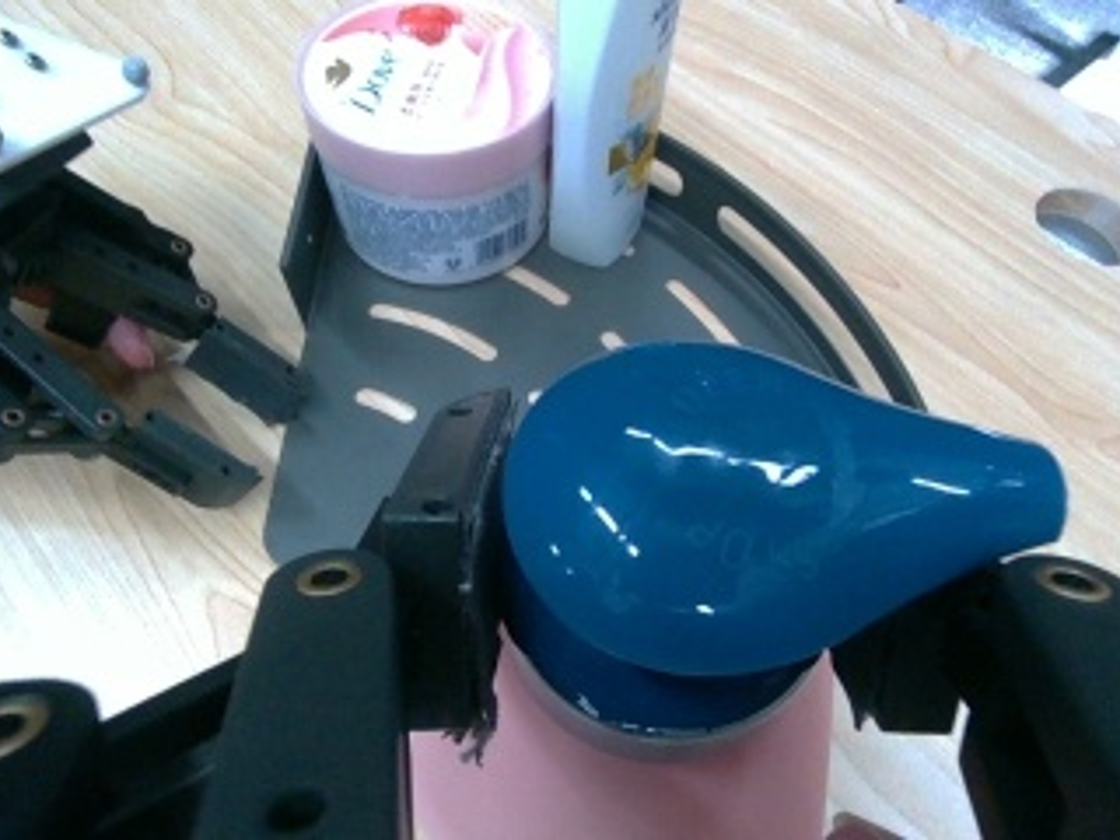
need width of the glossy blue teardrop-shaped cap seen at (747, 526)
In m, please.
approximately 0.029 m
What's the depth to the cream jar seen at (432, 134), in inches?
approximately 10.2 in
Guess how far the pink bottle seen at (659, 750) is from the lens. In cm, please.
approximately 8.3 cm
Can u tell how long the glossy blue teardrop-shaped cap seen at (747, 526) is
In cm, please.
approximately 5.2 cm
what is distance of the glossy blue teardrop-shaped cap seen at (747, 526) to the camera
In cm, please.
approximately 6.8 cm
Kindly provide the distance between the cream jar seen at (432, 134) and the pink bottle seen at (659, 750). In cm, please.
approximately 22.8 cm
